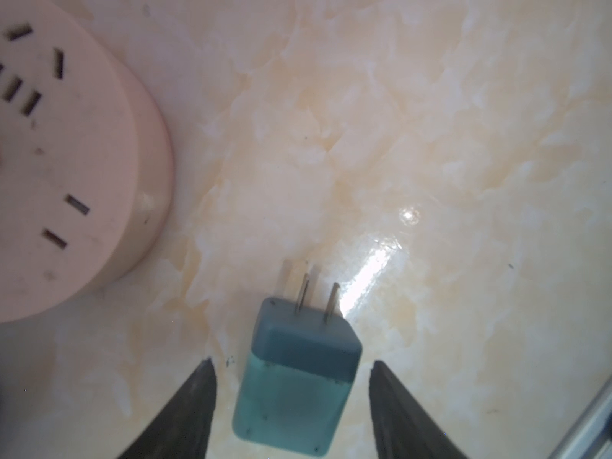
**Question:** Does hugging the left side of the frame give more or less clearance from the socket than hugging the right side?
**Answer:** less

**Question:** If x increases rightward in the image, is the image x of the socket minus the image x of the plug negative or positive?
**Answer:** negative

